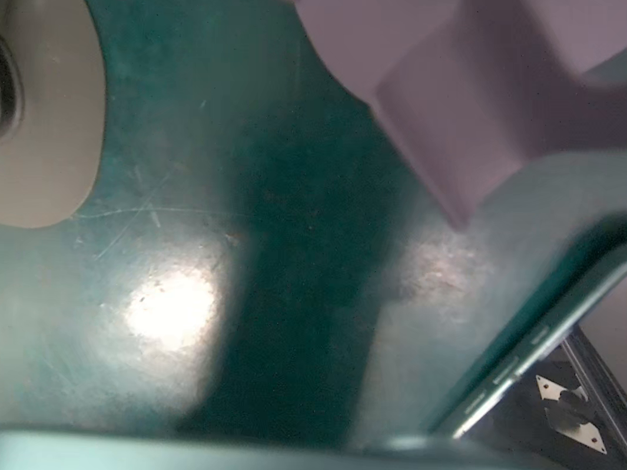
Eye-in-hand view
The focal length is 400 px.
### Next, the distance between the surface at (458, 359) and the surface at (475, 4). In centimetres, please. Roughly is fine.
About 9 centimetres

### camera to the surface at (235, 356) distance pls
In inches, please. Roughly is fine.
About 5 inches

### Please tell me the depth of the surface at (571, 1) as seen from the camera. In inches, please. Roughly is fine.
About 4 inches

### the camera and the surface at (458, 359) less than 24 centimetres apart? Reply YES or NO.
YES

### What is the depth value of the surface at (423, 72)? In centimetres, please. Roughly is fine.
About 10 centimetres

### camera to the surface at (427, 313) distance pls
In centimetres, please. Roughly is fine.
About 13 centimetres

